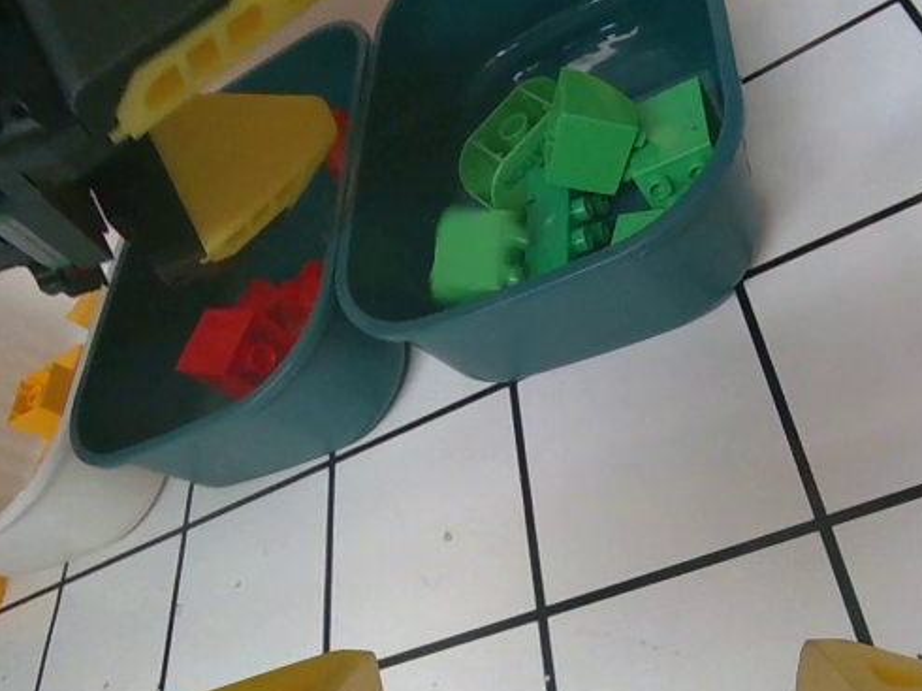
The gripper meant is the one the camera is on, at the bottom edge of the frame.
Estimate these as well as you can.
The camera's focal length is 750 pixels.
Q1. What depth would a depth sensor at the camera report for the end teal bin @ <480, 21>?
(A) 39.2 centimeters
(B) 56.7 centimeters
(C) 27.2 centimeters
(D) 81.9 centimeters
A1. A

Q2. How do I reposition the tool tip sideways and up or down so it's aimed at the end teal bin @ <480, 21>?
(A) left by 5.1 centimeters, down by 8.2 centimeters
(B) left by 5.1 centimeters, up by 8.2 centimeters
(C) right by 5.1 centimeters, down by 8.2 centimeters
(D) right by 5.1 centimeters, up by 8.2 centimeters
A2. B

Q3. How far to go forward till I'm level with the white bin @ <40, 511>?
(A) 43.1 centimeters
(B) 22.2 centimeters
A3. B

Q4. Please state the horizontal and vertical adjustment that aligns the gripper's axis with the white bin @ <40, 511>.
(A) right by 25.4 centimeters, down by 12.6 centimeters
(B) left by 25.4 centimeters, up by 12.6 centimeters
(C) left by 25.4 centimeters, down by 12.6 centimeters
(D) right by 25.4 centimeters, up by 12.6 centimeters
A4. C

